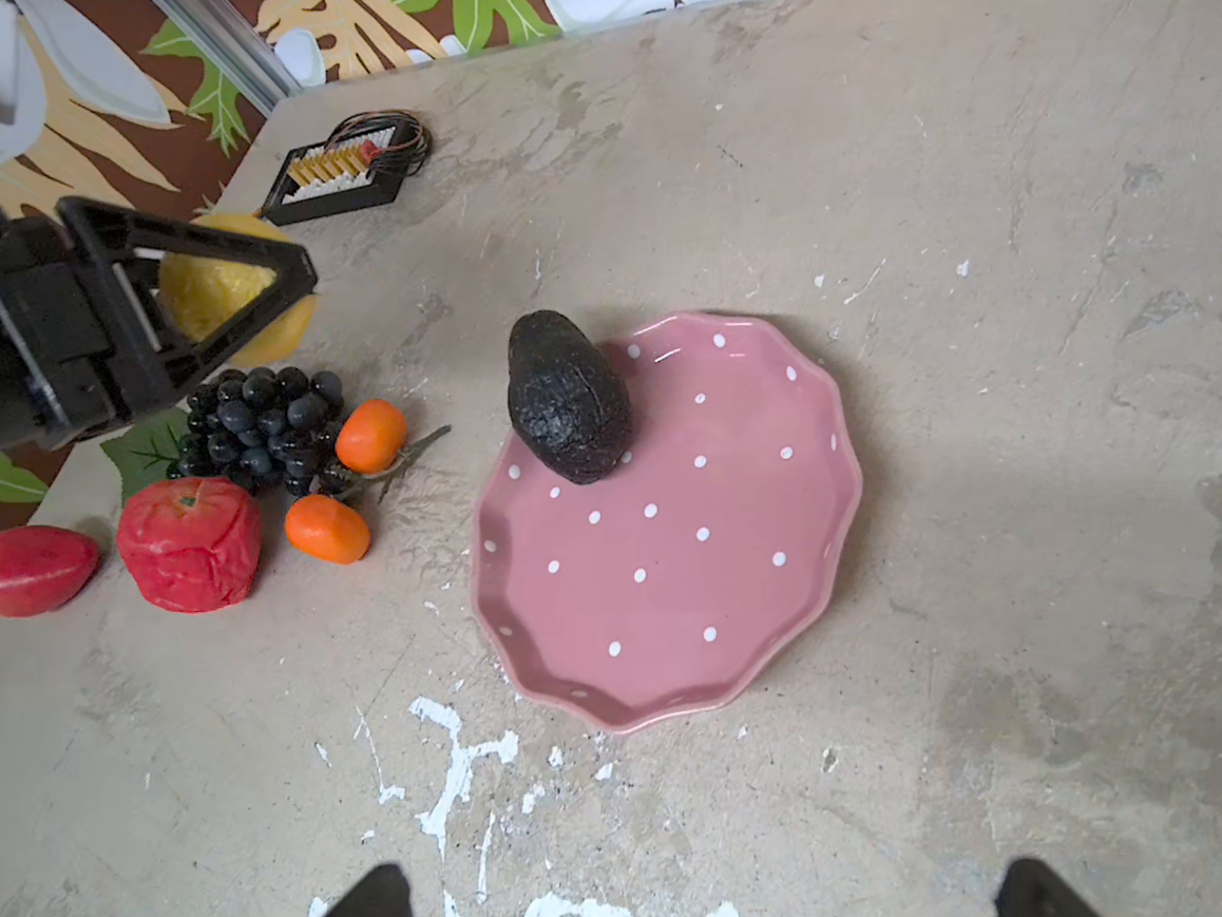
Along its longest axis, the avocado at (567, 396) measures 8.0 cm.
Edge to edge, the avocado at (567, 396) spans 5.4 cm.
